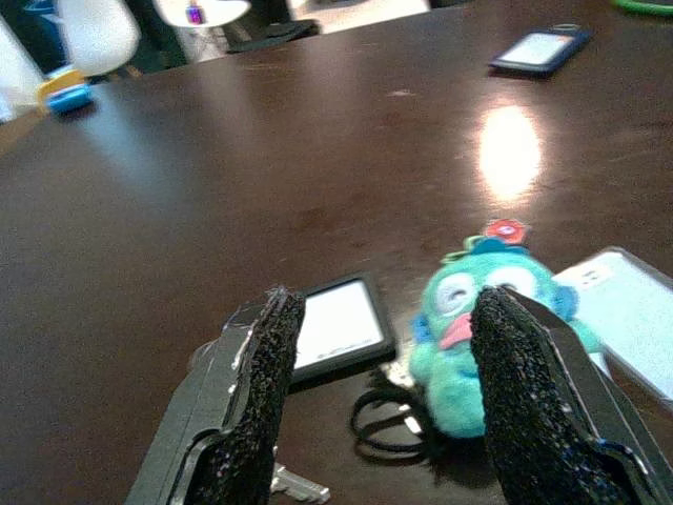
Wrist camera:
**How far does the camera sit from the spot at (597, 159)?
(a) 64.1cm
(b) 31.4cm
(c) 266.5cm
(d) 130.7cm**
b

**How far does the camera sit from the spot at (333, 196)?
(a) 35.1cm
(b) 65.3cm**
a

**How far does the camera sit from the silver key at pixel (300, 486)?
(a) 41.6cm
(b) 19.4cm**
b

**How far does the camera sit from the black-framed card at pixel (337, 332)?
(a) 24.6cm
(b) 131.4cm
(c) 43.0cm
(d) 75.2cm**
a

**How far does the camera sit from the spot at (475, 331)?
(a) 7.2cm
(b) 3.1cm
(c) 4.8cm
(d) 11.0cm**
d

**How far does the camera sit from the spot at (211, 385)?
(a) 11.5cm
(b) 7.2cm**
b

